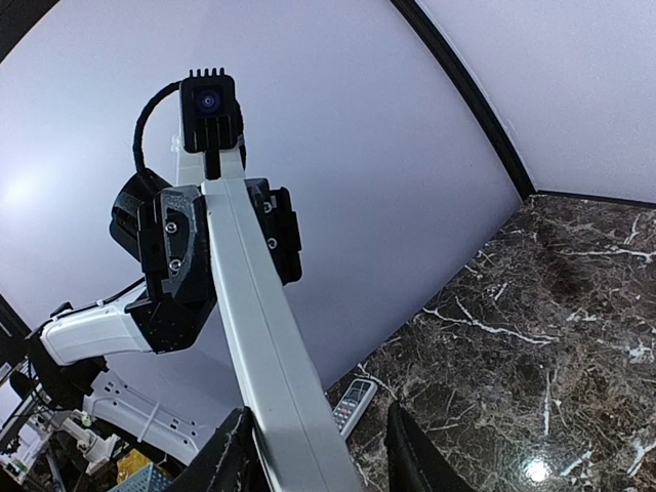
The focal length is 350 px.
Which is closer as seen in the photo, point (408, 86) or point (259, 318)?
point (259, 318)

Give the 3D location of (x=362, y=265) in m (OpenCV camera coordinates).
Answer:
(0.082, 0.036, 0.654)

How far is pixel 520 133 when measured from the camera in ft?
1.994

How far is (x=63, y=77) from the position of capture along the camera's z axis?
0.470m

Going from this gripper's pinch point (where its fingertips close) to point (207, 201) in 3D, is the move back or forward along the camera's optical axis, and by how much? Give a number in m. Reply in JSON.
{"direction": "forward", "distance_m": 0.044}

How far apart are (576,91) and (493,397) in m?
0.473

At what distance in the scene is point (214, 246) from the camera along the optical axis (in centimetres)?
12.2

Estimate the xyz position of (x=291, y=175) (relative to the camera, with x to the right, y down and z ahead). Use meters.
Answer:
(-0.047, -0.123, 0.597)

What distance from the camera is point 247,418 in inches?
3.41

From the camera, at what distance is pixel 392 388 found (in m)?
0.523

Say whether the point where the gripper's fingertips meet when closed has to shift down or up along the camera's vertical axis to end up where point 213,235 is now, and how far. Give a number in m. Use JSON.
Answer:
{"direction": "up", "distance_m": 0.056}

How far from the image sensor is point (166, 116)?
20.95 inches

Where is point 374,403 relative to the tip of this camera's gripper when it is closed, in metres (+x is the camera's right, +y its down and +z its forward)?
(0.089, 0.199, 0.427)

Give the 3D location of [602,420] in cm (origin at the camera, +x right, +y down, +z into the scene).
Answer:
(29.4, 18.0, 25.0)

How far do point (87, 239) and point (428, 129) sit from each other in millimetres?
672

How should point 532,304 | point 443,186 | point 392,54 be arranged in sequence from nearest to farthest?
point 532,304
point 392,54
point 443,186

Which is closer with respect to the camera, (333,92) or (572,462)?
(572,462)

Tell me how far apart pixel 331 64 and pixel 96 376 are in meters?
0.630

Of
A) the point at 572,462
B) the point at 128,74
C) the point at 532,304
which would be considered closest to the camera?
the point at 572,462

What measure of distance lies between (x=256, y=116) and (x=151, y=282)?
43.8cm

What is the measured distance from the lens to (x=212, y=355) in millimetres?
608

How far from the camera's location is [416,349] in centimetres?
56.0

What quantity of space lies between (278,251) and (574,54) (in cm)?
51.7

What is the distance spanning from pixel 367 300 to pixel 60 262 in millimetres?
592

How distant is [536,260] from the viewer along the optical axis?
0.509 meters

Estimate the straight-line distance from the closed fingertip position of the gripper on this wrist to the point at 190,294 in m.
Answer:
0.111

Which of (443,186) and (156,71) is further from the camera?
(443,186)
